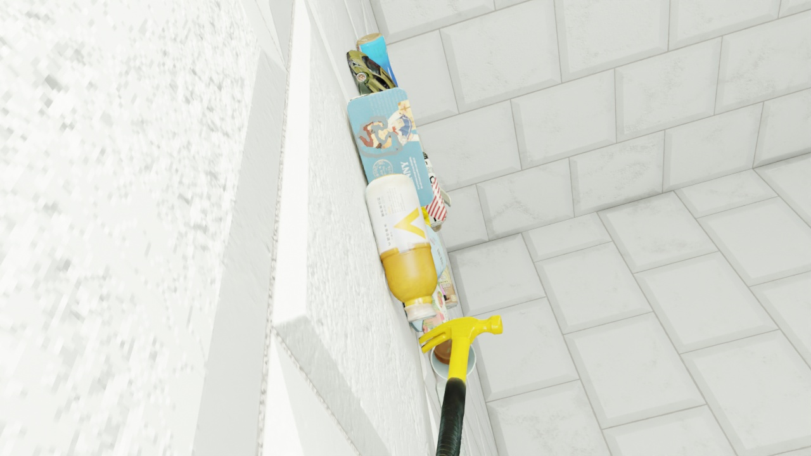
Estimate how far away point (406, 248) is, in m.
0.71
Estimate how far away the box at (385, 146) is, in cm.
82.1
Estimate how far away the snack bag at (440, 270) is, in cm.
92.7
